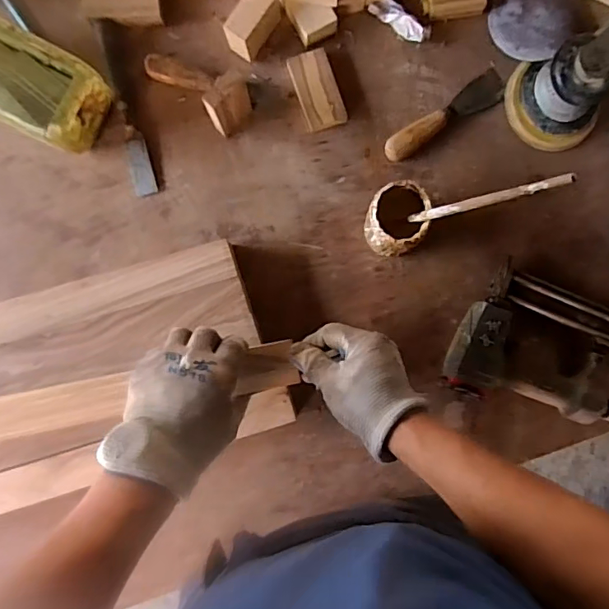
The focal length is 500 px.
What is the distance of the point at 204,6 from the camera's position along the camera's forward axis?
605 mm

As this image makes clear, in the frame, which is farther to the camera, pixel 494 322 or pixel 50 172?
pixel 50 172

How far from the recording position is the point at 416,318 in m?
0.598

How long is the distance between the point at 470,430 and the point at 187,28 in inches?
22.48

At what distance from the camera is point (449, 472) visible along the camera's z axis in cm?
38.4

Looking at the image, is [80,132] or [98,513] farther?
[80,132]

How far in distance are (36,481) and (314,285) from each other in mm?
372

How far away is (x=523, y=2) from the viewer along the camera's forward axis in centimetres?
59.3

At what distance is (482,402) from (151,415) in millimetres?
394

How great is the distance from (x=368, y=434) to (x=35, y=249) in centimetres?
44.9

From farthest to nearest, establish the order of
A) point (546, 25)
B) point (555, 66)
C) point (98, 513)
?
point (546, 25)
point (555, 66)
point (98, 513)

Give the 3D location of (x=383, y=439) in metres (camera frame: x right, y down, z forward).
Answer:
(0.070, 0.119, 0.414)

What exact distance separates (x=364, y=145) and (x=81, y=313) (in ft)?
1.219

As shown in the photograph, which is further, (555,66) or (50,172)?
(50,172)

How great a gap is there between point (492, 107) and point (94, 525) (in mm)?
598

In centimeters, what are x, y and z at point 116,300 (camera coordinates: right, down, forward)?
(-20.0, 0.0, 56.4)

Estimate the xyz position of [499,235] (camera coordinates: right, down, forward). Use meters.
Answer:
(0.238, -0.080, 0.588)

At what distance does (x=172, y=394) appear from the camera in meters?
0.422

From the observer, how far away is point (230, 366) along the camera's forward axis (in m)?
0.445

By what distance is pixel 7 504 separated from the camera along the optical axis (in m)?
0.559

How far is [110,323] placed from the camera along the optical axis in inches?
22.26

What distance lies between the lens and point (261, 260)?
60.6 centimetres

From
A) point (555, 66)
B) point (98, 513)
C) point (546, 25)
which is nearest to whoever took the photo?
point (98, 513)
